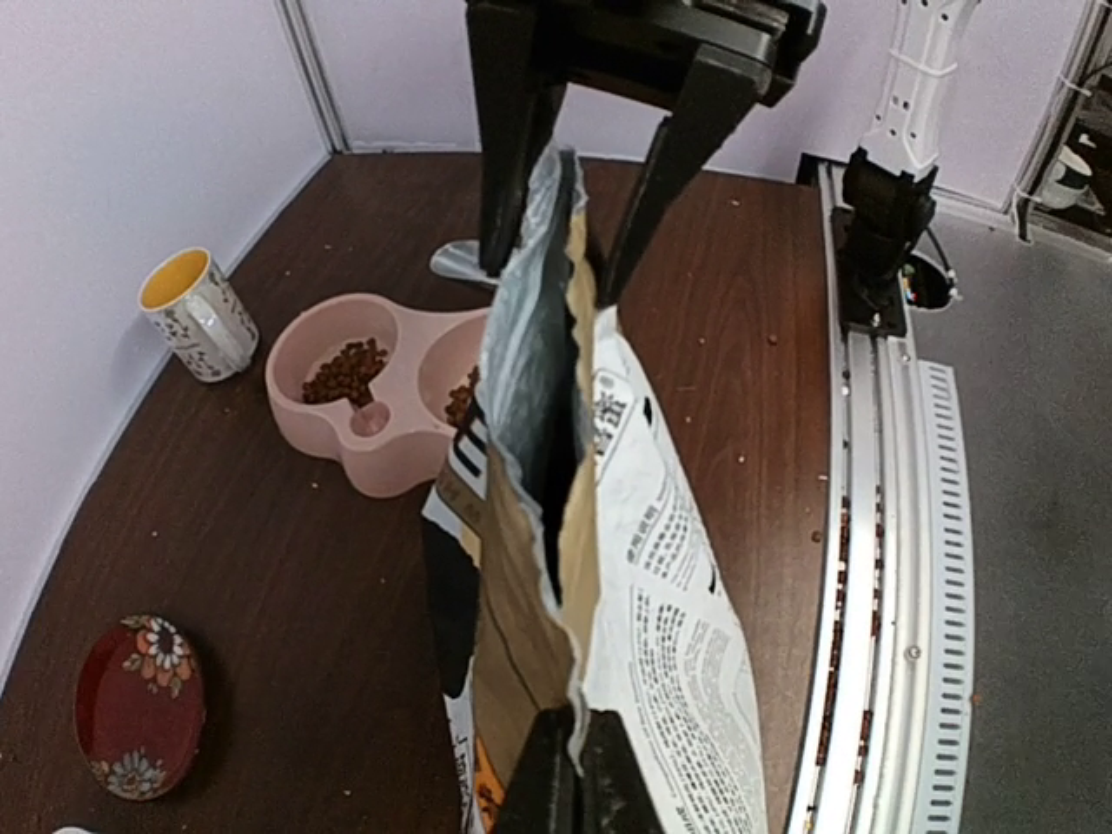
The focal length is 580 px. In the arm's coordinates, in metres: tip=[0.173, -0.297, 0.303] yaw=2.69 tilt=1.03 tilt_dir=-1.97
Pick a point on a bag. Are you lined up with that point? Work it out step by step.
Bag: pixel (577, 673)
Where the gripper would land if lowered vertically: (619, 773)
Gap right in the picture ≈ 0.001 m
Gap up in the picture ≈ 0.008 m
Picture right, in the arm's axes = (cos(yaw), sin(yaw)) = (cos(2.69), sin(2.69)) = (-0.900, 0.436)
Picture up, in the arm's axes = (-sin(yaw), cos(yaw)) = (-0.436, -0.900)
Move = gap right * picture right + gap up * picture up = 0.001 * (-0.900, 0.436) + 0.008 * (-0.436, -0.900) = (-0.004, -0.007) m
Goal = tip + move = (0.173, -0.297) + (-0.004, -0.007) = (0.169, -0.304) m
Length of the move = sqrt((-0.004)^2 + (-0.007)^2) = 0.008 m
Lined up (within 0.02 m)? 0.008 < 0.02, so yes
